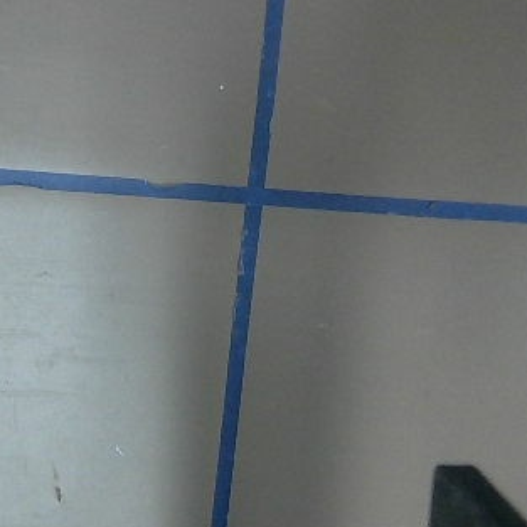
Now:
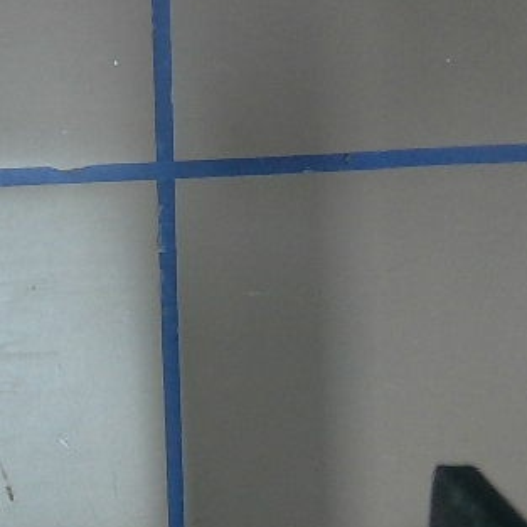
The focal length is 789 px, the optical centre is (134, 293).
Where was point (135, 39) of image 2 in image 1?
[243, 67]
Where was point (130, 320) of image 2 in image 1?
[200, 338]
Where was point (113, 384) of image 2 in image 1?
[174, 398]
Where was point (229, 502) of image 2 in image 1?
[271, 526]
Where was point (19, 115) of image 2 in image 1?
[120, 126]
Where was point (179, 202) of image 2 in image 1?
[264, 229]
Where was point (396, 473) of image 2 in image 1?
hidden
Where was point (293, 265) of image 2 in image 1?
[365, 302]
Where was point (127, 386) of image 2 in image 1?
[187, 401]
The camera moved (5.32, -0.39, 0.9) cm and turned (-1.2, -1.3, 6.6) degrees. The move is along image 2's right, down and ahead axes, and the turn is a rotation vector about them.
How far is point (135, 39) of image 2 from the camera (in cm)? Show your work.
Same point in image 1: (243, 67)
Lens distortion: small
Without the rotation = (243, 67) rotated by (1.2, 1.3, -6.6) degrees = (234, 36)
Disparity in x = 234 - 135 = 99 px
Pixels from centre = 234 - 134 = 100 px
Depth = (focal length * move right - pixels from centre * move ahead) / disparity = (789 * 5.32 - 100 * 0.9) / 99 = (4197.48 - 90) / 99 = 4107.48 / 99 = 41.5 cm
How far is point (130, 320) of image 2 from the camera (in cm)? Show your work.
Same point in image 1: (200, 338)
Lens distortion: small
Without the rotation = (200, 338) rotated by (1.2, 1.3, -6.6) degrees = (222, 313)
Disparity in x = 222 - 130 = 92 px
Pixels from centre = 222 - 134 = 88 px
Depth = (focal length * move right - pixels from centre * move ahead) / disparity = (789 * 5.32 - 88 * 0.9) / 92 = (4197.48 - 79.2) / 92 = 4118.28 / 92 = 44.8 cm
